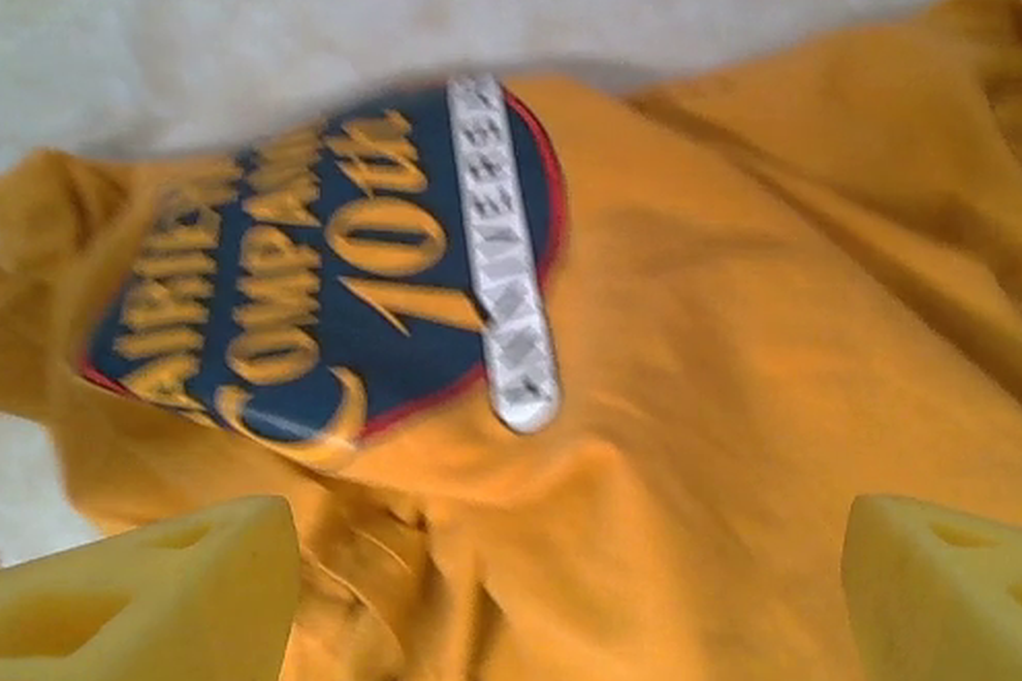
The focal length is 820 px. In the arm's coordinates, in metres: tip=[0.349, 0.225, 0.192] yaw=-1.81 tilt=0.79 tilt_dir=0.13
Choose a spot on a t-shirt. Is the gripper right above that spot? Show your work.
T-shirt: pixel (568, 355)
Going straight down, the gripper lands at: (723, 495)
Offset right in the image ≈ -0.041 m
Offset up in the image ≈ 0.036 m
Image right, in the arm's axes = (cos(yaw), sin(yaw)) = (cos(-1.81), sin(-1.81)) = (-0.237, -0.972)
Image up, in the arm's axes = (-sin(yaw), cos(yaw)) = (0.972, -0.237)
Move = offset right × image right + offset up × image up = -0.041 × (-0.237, -0.972) + 0.036 × (0.972, -0.237) = (0.045, 0.031) m
Target = tip + move = (0.349, 0.225) + (0.045, 0.031) = (0.394, 0.256) m
Length of the move = √(0.045² + 0.031²) = 0.055 m
Lined up (within 0.02 m)? 0.055 ≥ 0.02, so no
